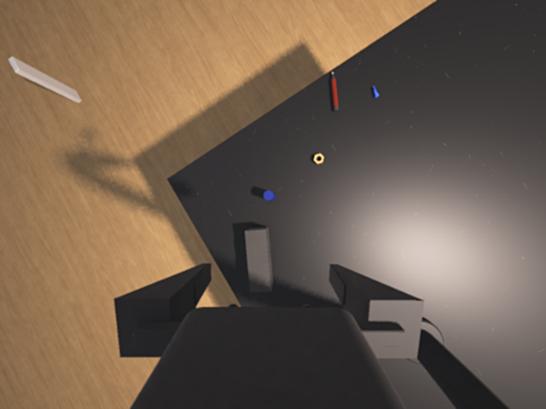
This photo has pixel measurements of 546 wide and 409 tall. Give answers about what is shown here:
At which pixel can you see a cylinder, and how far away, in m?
(269, 195), 0.422 m

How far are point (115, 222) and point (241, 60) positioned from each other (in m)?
1.469

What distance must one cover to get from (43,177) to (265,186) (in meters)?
2.049

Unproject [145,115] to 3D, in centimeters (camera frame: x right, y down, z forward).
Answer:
(-92.4, -64.6, 147.5)

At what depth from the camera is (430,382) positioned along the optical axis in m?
0.430

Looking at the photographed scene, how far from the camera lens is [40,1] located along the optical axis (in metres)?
1.570

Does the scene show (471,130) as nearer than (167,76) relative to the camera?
Yes

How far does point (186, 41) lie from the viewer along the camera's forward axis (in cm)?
145.1

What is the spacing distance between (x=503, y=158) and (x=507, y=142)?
0.034 m

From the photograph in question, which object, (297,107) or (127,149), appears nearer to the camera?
(297,107)

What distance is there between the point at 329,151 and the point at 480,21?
0.409 meters

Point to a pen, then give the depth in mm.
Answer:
(334, 93), 446 mm

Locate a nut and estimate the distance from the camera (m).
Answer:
(318,162), 0.447 m

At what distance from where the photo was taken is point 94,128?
4.965 ft

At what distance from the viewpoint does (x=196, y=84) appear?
1440 millimetres

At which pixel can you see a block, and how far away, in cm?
(258, 259), 42.0 cm

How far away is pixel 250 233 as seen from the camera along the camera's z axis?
0.422 m

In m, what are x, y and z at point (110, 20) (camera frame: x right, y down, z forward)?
(-1.205, -1.370, 1.511)

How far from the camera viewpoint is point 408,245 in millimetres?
437

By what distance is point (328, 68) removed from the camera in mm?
1352

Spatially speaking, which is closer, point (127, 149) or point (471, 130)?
point (471, 130)
